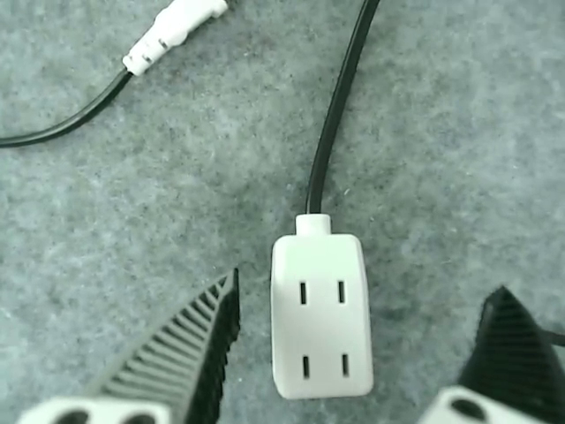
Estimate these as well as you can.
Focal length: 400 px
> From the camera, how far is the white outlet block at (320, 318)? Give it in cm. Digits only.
11.0
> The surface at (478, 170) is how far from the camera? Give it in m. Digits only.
0.130
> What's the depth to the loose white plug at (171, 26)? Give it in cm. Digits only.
11.5
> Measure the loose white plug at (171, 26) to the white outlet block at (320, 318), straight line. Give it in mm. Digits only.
92
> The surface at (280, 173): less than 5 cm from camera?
no
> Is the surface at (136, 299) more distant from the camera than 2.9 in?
yes
